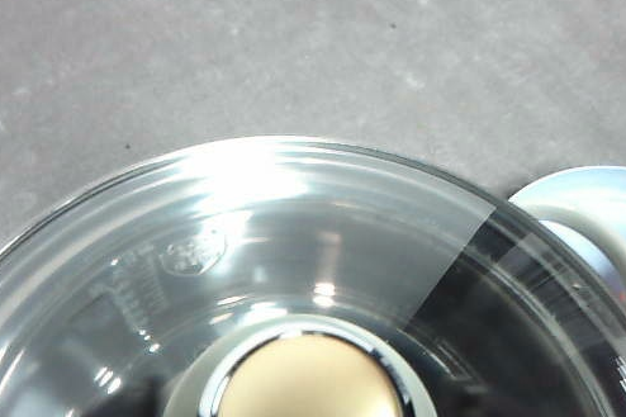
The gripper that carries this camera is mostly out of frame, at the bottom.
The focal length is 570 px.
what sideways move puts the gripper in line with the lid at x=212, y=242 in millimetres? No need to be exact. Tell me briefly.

Roughly 38 mm left for the lid at x=212, y=242.

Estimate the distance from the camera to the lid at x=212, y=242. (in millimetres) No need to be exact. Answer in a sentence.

It's roughly 229 mm from the lens.

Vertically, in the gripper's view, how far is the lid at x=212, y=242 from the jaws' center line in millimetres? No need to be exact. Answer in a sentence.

Jog 3 mm up.

